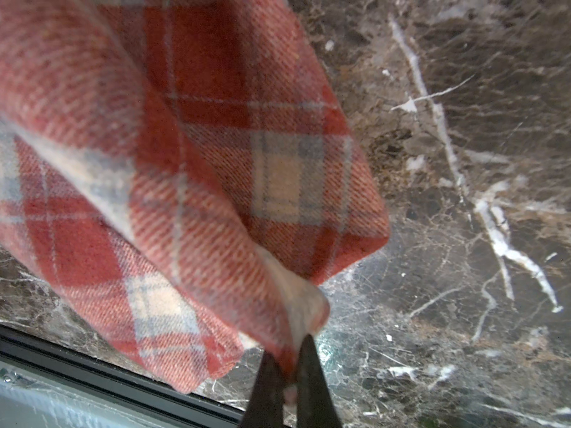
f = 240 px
the spot at (336,285) range from camera - 158 millimetres
the spot at (534,215) range from camera - 118 millimetres
the spot at (330,380) range from camera - 192 millimetres
the spot at (47,316) range from camera - 243 millimetres
the spot at (449,87) range from camera - 108 millimetres
the spot at (527,92) range from camera - 102 millimetres
